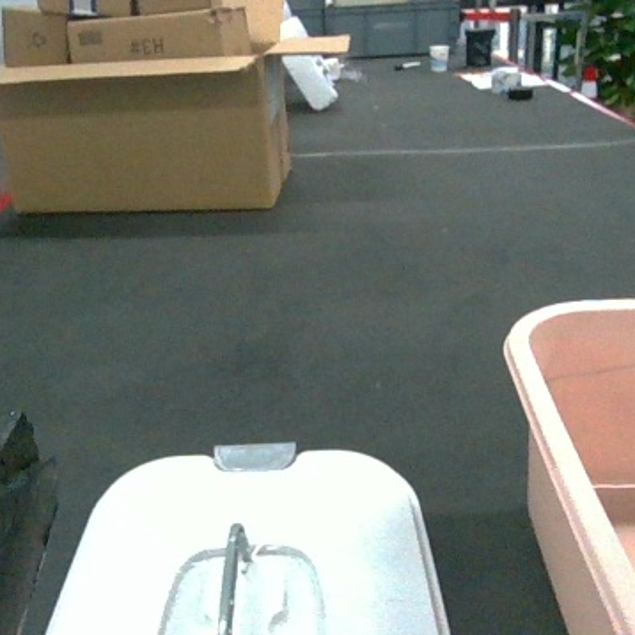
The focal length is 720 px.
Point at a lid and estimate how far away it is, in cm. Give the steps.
Position in the image: (302, 548)
Opposite edges: (71, 566), (435, 566)
Span in the image = 435 - 71 = 364 px
Real span: about 23.9 cm
Distance = focal length * real span / span in the image = 720 * 23.9 / 364 = 47.3 cm
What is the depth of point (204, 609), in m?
0.434
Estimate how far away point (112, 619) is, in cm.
43.5
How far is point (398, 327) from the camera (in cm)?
77.8
